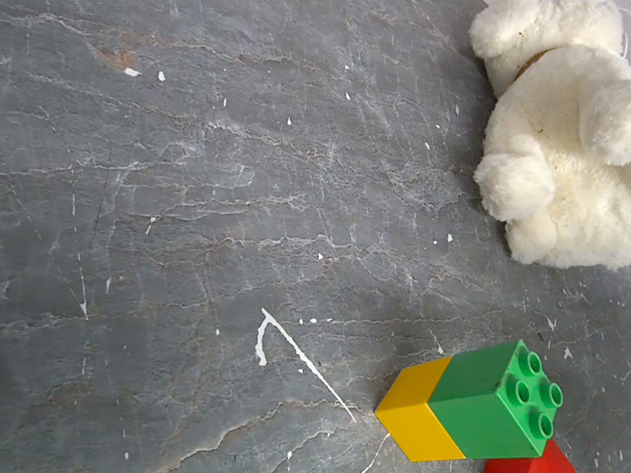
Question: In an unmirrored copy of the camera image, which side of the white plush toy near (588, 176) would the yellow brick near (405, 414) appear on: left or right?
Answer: Left

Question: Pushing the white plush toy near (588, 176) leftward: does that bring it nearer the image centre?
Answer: Yes

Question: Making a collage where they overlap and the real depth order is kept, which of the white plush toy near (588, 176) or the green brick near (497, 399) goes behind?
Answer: The white plush toy

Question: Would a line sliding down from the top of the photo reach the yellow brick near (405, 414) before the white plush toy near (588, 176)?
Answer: No

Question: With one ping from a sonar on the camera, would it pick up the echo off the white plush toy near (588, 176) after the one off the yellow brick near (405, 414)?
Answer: Yes

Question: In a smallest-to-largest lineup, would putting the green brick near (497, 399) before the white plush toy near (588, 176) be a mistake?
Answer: No

